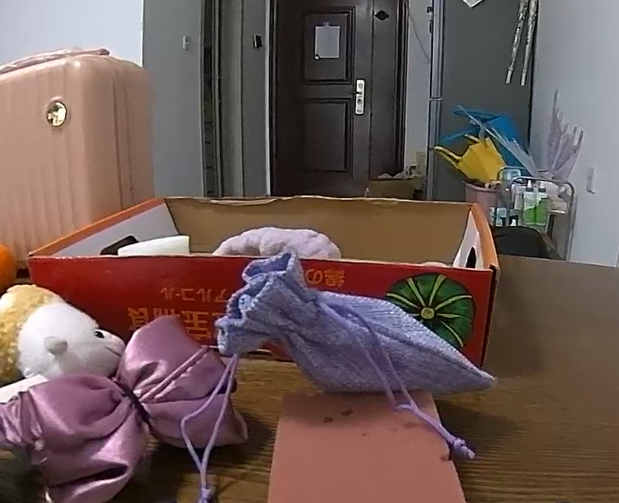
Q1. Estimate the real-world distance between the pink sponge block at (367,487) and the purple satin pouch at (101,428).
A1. about 11.5 cm

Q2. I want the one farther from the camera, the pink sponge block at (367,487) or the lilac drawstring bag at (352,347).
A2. the lilac drawstring bag

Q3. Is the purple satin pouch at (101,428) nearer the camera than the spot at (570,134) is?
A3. yep

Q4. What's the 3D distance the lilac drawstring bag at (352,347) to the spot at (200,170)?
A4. about 349.9 cm

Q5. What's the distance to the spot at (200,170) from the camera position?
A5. about 359.3 cm

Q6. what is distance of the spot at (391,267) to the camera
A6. about 31.4 cm

